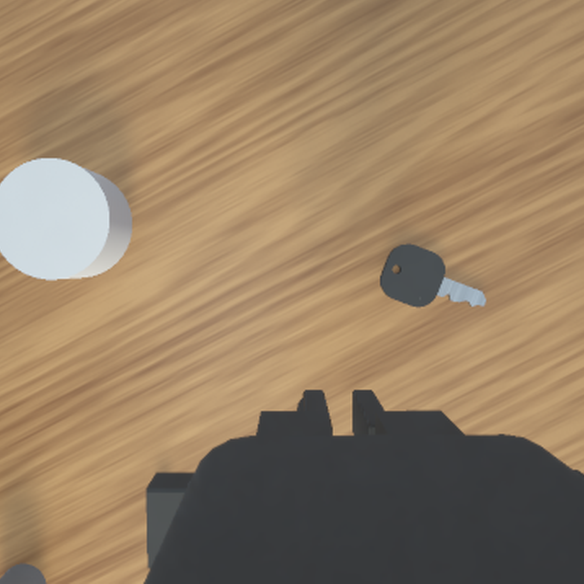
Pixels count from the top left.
Q: tcp to the key along the approach axis, how far
Answer in millimeters. Roughly is fine. Digits only.
A: 25
Q: What is the remaining forward travel for the fingers to reach the cap, in millimeters? Roughly is fine. Digits only.
A: 15
Q: Tell me the gap between the fingertips and the surface at <287, 359>. Answer in millimeters. Roughly is fine. Digits only.
A: 36
Q: Is the key sitting left or right of the fingertips?
A: right
Q: What's the left-right separation from the fingertips to the cap, in millimeters? Roughly is fine. Digits only. Use signs: + is right.
A: -112
